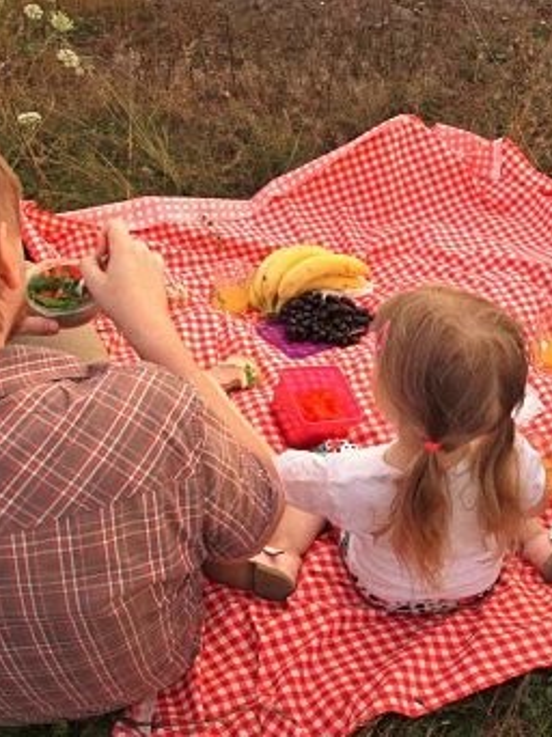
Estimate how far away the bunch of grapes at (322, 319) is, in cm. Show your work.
Edge pixels: (275, 314), (370, 326)
Physical size ≈ 37.1 cm
Size in pixels = √((370 − 275)² + (326 − 314)²) = 96 px
Focal length ≈ 1060 px
Distance from the camera = focal length × physical size ÷ size in pixels = 1060 × 37.1 ÷ 96 = 409.6 cm
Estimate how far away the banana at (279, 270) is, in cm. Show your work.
Edge pixels: (313, 245), (251, 307)
Physical size ≈ 35.2 cm
Size in pixels = √((313 − 251)² + (307 − 245)²) = 88 px
Distance from the camera = focal length × physical size ÷ size in pixels = 1060 × 35.2 ÷ 88 = 424.0 cm
